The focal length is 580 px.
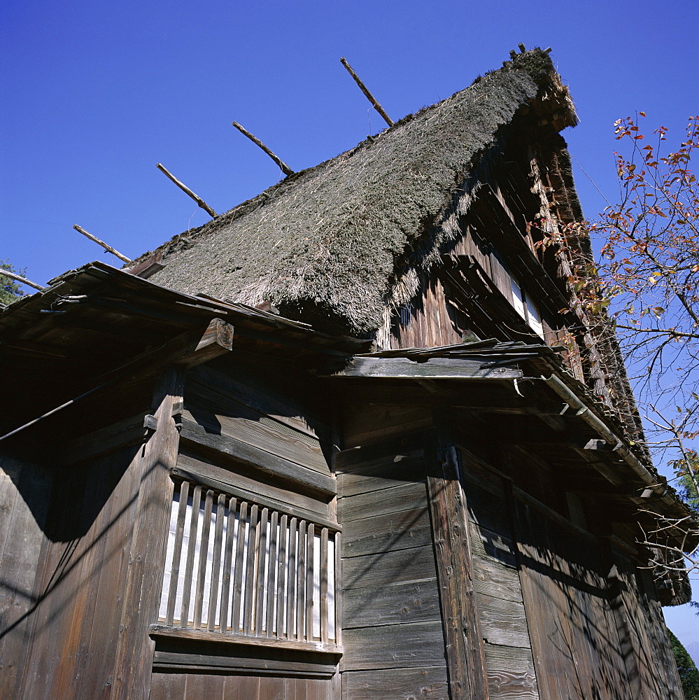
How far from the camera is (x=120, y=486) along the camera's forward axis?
9.73 feet

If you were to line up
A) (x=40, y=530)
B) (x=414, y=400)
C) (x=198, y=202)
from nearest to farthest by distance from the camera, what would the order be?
1. (x=40, y=530)
2. (x=414, y=400)
3. (x=198, y=202)

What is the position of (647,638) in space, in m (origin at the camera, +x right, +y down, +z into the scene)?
(3.25, 3.14, 6.32)

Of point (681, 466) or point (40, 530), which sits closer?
point (40, 530)

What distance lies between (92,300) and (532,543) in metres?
3.47

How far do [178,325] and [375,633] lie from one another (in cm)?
213

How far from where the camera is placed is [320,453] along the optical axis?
404cm

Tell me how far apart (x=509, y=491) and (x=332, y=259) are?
2119 mm

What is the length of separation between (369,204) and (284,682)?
130 inches

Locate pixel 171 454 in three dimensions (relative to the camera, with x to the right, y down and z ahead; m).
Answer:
(-0.90, 0.53, 2.94)

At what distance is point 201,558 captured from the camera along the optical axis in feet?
9.75

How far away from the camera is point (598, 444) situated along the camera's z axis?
4.05 m

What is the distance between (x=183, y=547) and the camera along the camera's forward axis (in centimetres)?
297

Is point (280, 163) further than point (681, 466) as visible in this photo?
Yes

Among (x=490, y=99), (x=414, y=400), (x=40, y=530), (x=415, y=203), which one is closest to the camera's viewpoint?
(x=40, y=530)

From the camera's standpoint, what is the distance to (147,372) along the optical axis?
3213mm

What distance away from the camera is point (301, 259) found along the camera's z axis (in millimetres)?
3945

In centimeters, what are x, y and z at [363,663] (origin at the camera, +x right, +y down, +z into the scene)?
(8, 184, 340)

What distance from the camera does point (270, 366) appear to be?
391cm

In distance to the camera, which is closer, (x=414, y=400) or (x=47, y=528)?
(x=47, y=528)

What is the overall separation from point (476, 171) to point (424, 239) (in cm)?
178

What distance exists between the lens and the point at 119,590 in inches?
103

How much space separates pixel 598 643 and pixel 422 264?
3.62 meters
